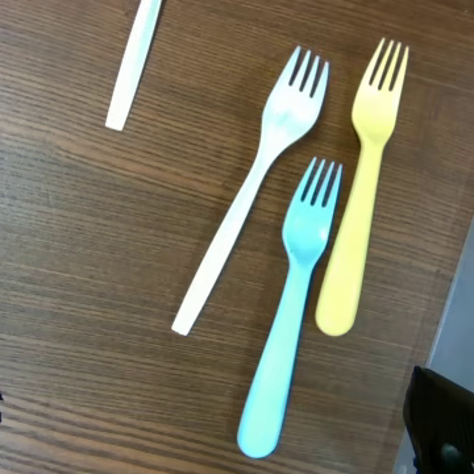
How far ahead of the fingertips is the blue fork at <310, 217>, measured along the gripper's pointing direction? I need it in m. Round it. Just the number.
0.14

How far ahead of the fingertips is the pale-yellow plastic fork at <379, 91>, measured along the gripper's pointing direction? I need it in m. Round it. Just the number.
0.17

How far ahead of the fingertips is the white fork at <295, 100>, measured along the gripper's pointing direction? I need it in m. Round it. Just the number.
0.16

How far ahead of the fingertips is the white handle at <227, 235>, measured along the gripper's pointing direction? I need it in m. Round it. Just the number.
0.13

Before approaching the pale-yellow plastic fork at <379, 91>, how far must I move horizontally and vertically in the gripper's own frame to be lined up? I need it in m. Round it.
right 0.10; up 0.04

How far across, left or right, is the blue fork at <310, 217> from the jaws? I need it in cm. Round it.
right 6

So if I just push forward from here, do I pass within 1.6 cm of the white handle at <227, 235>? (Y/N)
N

